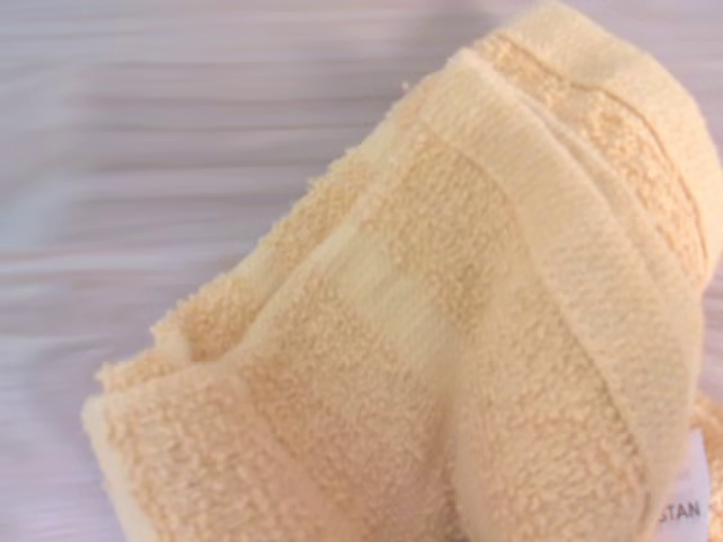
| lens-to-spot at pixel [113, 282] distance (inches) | 6 |
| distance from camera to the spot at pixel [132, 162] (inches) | 7 |
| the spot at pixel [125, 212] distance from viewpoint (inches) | 6 |
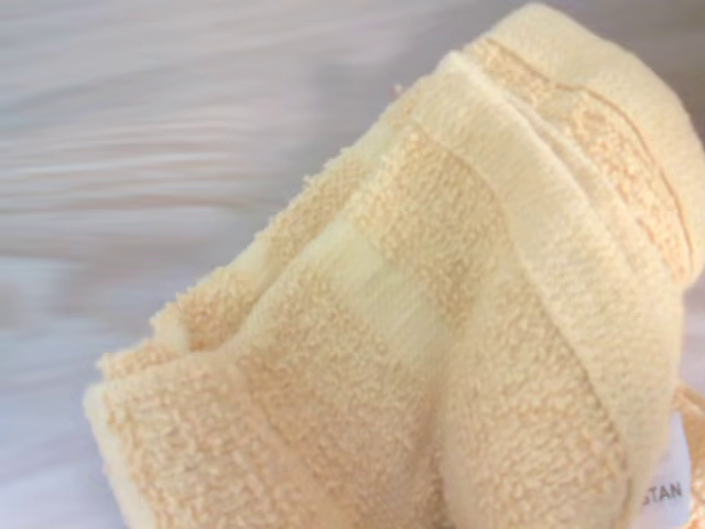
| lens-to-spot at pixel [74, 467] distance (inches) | 6 |
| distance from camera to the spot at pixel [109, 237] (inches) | 6 |
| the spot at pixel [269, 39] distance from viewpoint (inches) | 7 |
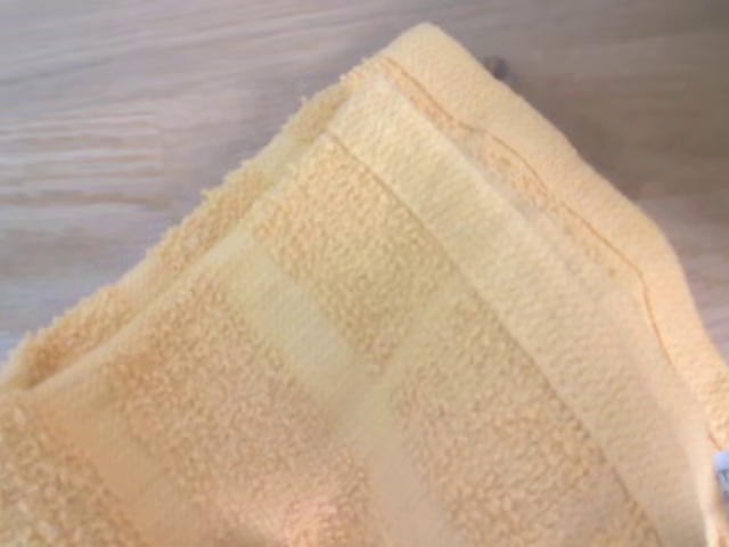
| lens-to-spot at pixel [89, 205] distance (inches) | 7 |
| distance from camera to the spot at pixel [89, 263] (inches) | 7 |
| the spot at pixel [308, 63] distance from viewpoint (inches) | 7 |
